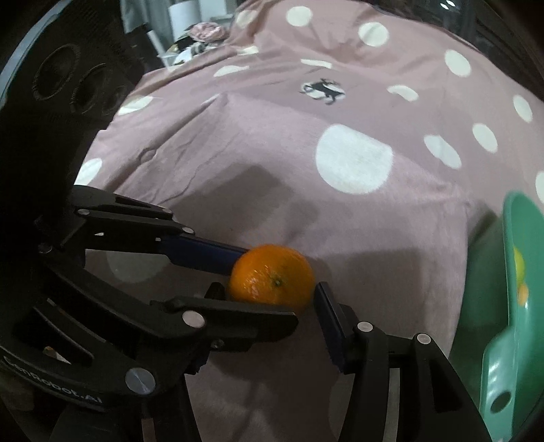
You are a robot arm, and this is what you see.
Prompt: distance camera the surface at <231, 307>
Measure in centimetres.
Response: 7.0 cm

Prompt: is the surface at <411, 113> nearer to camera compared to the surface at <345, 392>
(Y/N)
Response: N

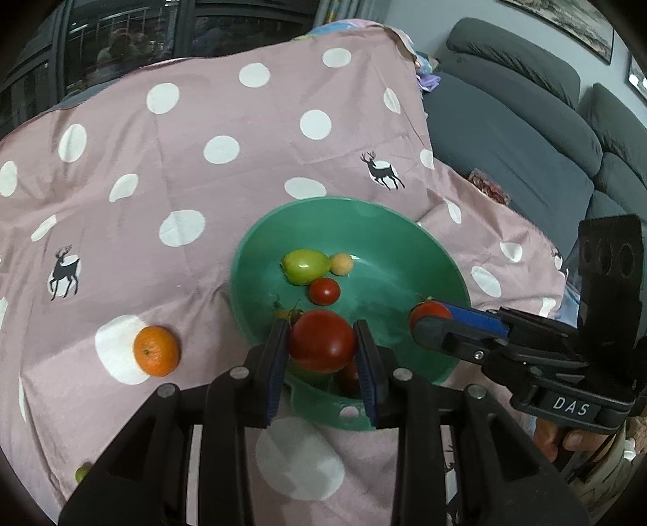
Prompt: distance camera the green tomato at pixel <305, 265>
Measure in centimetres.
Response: 25.2 cm

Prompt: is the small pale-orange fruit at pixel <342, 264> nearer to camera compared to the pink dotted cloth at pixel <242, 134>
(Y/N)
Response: Y

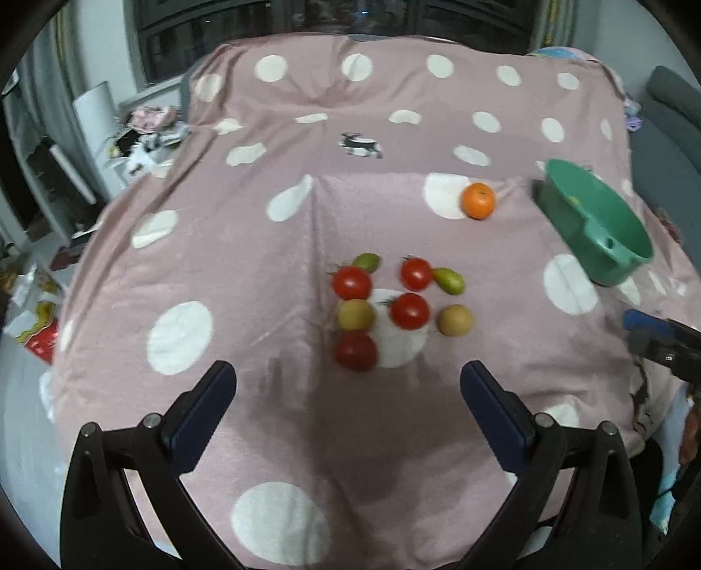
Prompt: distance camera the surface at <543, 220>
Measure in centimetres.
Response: 25.8 cm

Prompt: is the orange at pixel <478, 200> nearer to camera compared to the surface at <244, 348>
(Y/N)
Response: N

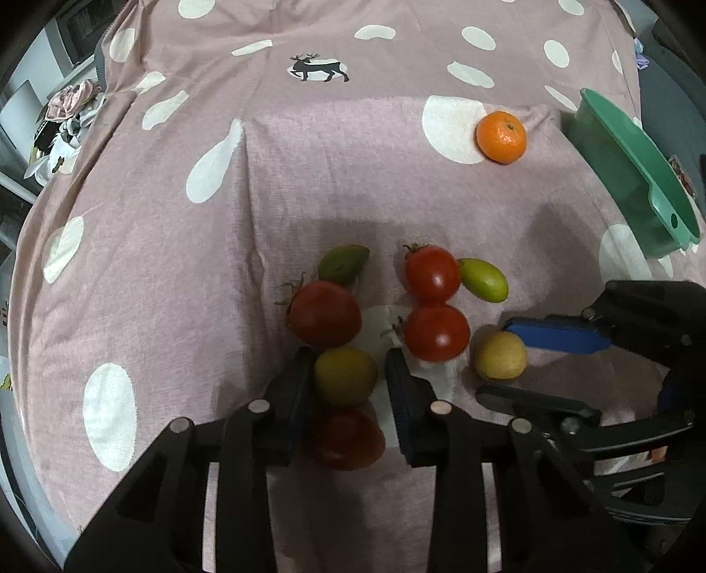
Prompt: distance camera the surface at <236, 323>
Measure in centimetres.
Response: 10.2 cm

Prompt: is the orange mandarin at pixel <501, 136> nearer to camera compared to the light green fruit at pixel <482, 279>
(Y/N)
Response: N

